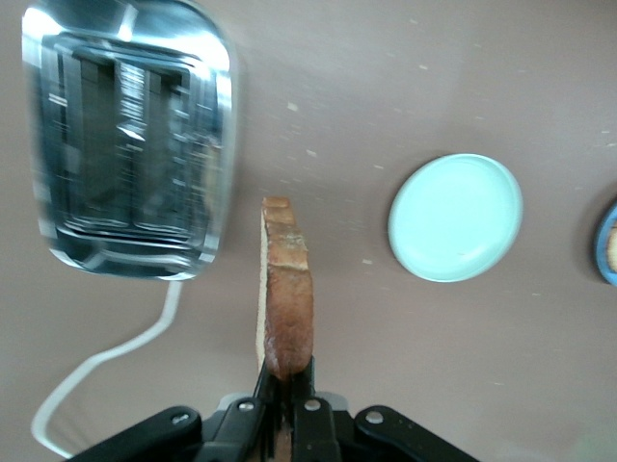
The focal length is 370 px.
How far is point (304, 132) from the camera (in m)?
0.502
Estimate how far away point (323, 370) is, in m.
0.643
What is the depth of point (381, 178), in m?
0.536
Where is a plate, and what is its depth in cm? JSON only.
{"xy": [457, 211], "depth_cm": 56.2}
